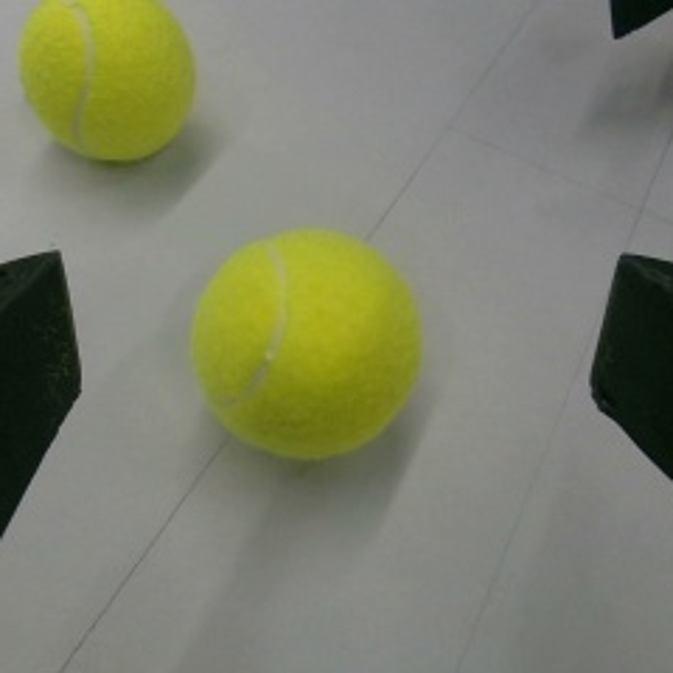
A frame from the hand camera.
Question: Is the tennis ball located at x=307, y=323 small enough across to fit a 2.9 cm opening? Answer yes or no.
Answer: No.

